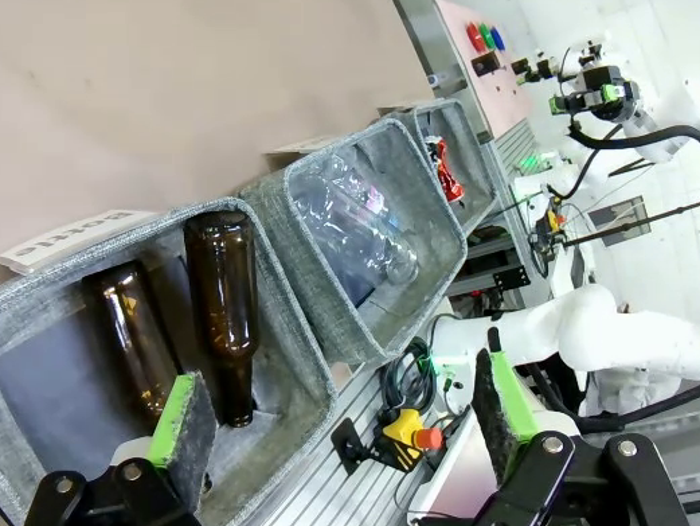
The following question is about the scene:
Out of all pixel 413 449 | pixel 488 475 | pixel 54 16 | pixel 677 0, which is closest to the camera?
pixel 54 16

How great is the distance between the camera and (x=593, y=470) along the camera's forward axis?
0.310 ft

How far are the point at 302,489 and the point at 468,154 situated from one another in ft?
2.289

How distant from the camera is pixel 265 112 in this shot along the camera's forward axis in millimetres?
575

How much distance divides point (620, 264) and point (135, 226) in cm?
383.3

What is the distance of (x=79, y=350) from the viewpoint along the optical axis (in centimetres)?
32.9

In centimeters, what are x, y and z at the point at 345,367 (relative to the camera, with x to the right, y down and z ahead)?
(-0.4, 12.6, 57.9)

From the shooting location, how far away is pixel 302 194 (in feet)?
1.926

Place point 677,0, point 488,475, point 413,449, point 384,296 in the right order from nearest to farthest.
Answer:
point 384,296 < point 413,449 < point 488,475 < point 677,0

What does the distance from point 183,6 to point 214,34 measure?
2.08 inches

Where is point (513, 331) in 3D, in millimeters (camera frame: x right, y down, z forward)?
(326, 137, 928)

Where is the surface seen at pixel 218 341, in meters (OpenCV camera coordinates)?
(-0.104, 0.063, 0.376)

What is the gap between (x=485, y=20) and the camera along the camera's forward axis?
8.393 ft

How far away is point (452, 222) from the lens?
0.687 metres

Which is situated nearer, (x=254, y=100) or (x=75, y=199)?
(x=75, y=199)

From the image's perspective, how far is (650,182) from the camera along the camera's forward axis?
9.880 ft

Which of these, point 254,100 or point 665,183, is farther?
point 665,183

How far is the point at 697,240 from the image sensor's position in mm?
3025

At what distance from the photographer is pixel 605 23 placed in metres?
2.938

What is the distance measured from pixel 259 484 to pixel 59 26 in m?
0.446

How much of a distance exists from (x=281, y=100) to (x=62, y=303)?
1.292 feet

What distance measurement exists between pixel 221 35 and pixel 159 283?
323 mm

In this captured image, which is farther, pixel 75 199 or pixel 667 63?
pixel 667 63
